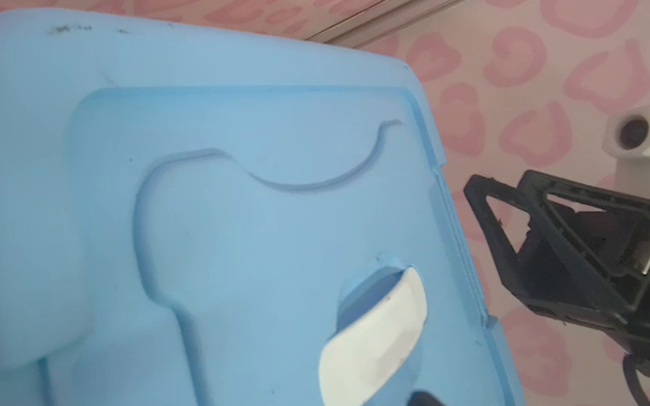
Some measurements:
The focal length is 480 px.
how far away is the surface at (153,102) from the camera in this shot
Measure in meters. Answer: About 0.127 m.
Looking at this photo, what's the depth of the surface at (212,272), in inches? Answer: About 5.5 in.
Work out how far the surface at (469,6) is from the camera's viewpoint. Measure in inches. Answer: About 23.2 in.
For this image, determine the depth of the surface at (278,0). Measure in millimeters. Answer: About 466 mm.
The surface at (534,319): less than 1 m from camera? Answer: Yep.
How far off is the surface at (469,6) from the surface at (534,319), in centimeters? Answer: About 32.4 cm.
